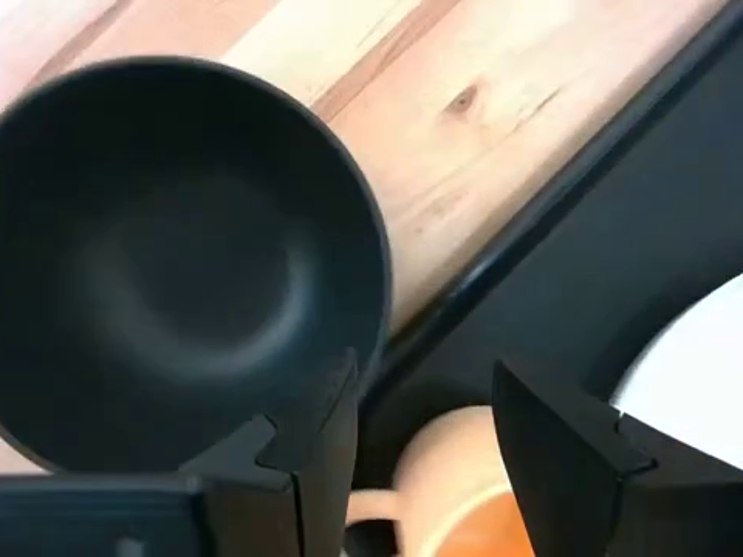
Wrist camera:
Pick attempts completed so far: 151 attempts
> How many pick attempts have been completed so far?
So far, 151 pick attempts have been completed.
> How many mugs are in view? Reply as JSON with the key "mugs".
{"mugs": 1}
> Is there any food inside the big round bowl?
No, it's empty.
> I need to line up with the black bowl at (160,265). How far sideways?
Relative to the jaws, the side-to-side position of the black bowl at (160,265) is 11.0 cm to the left.
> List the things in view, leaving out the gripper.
Dark bowl, orange mug, white round object, black tray-like surface, wooden surface
